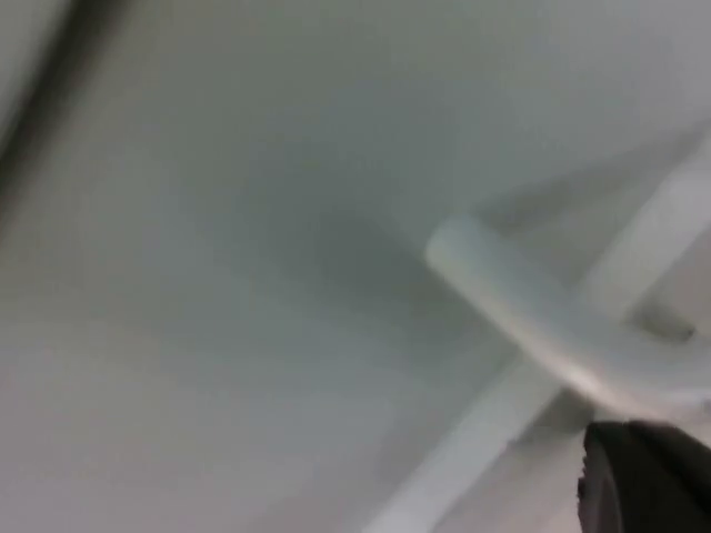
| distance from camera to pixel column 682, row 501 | 8.9 cm |
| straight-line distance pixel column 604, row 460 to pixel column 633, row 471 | 0.8 cm |
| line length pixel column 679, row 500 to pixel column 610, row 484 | 1.3 cm |
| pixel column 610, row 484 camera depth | 10.1 cm |
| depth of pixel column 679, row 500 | 8.9 cm |
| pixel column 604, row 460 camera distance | 10.5 cm |
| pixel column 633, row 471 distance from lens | 9.7 cm |
